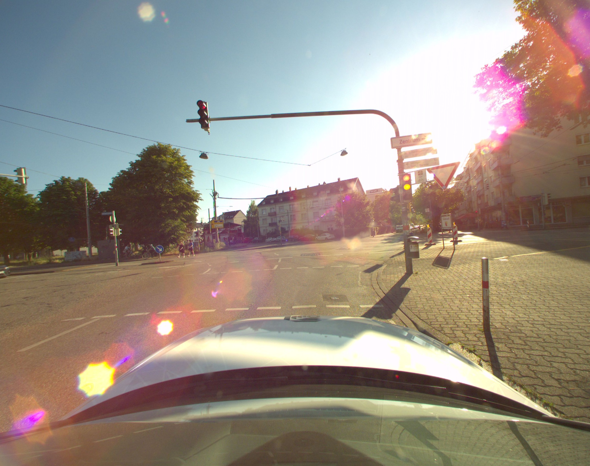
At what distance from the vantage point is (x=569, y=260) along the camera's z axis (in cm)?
639

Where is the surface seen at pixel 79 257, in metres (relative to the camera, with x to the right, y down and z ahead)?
(-29.15, 3.40, 29.26)

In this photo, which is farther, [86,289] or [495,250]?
[495,250]

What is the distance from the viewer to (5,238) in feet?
108

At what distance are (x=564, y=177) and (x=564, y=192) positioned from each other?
1970 mm

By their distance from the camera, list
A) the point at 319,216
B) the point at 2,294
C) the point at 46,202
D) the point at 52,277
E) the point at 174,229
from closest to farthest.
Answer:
the point at 2,294 → the point at 52,277 → the point at 174,229 → the point at 46,202 → the point at 319,216

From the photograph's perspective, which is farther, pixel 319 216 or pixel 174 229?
pixel 319 216

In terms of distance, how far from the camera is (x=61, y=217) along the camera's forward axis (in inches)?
1337

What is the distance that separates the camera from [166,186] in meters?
28.6

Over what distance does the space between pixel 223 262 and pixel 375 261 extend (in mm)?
8704

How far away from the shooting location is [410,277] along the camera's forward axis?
6.46 meters

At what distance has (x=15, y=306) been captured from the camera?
677 centimetres

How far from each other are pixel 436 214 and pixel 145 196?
46.4m

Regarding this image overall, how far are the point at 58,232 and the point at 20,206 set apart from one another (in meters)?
6.72

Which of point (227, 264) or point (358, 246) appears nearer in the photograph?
point (227, 264)

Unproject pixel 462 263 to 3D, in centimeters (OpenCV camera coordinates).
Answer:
(550, 107, 745)

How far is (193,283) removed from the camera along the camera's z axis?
761 cm

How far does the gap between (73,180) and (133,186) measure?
54.6ft

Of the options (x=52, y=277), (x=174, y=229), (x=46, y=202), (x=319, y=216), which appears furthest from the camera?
(x=319, y=216)

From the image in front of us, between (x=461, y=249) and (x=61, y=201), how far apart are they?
164 ft

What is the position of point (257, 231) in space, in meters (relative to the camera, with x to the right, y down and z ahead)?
(-14.44, 0.09, 76.73)

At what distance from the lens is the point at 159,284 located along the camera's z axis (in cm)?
782

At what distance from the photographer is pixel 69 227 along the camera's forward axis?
35.8 metres
